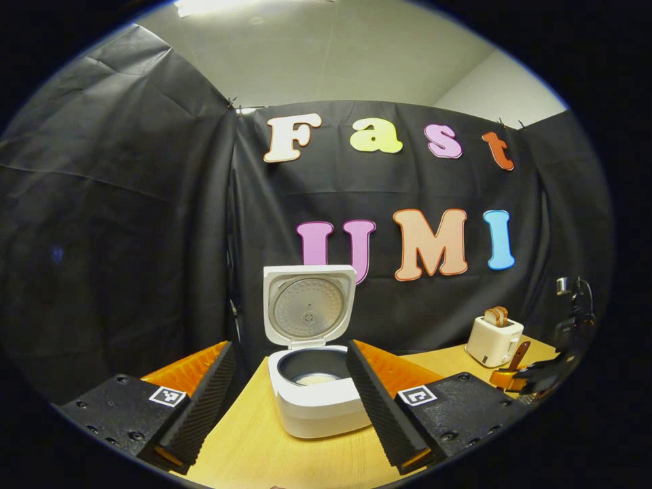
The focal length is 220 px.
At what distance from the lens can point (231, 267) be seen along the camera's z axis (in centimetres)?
81.9

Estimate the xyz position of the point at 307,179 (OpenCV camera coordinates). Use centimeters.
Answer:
(-7.4, -31.9, 90.1)

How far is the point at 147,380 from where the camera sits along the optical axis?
0.190 feet

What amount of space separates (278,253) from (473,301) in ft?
2.997

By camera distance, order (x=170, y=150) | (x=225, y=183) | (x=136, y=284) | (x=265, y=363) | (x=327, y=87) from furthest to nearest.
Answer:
(x=327, y=87) > (x=225, y=183) > (x=265, y=363) > (x=170, y=150) > (x=136, y=284)

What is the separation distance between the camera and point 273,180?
3.003 feet

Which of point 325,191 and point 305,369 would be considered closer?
point 305,369

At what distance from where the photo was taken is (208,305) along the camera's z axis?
66.7 centimetres

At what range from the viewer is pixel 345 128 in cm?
90.5

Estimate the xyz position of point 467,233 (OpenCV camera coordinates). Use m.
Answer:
(0.635, -0.054, 0.818)

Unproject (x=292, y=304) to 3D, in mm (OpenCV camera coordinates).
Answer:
(-78, 165, 502)

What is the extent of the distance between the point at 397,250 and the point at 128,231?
881mm

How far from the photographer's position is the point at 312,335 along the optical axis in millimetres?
533

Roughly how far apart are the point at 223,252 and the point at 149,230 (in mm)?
380

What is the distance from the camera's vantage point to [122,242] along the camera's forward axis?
30.8 cm

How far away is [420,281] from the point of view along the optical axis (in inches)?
32.57

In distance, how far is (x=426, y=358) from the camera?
675 mm

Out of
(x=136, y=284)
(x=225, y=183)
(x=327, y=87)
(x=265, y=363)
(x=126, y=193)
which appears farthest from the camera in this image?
(x=327, y=87)

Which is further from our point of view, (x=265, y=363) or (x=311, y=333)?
(x=265, y=363)

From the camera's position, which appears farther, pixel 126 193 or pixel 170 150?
pixel 170 150

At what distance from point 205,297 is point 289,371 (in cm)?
42.5

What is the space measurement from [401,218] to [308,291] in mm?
541

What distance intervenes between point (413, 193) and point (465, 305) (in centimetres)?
59.8
